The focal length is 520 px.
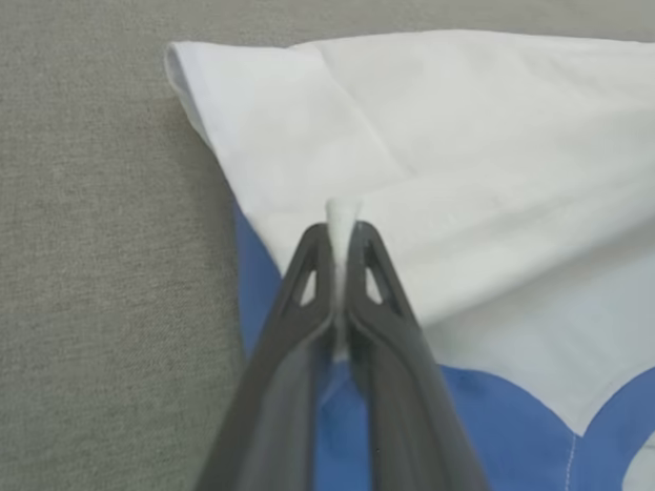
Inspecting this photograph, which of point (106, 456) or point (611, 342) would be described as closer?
point (106, 456)

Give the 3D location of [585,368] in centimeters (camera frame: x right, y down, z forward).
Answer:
(10.0, 4.7, 20.2)

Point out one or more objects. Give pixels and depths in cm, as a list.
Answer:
- garment (490,148): 19.0 cm

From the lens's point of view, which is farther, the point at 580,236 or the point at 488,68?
the point at 488,68

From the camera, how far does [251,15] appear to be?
0.30 metres

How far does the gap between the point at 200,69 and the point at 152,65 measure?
2.72 inches

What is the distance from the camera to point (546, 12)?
40.7cm

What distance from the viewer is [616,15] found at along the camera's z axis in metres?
0.45

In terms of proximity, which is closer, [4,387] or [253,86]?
[4,387]

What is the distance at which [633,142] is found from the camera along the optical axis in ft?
0.65

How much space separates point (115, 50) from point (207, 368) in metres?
0.17

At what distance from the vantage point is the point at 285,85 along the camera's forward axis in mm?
202

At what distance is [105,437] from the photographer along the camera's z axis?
0.15m

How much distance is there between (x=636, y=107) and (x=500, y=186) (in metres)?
0.08

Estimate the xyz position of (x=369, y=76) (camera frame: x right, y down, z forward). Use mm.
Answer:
(18, -72, 211)

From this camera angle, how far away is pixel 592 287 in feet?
0.73

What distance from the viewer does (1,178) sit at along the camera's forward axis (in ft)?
0.63

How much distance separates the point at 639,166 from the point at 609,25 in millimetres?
302
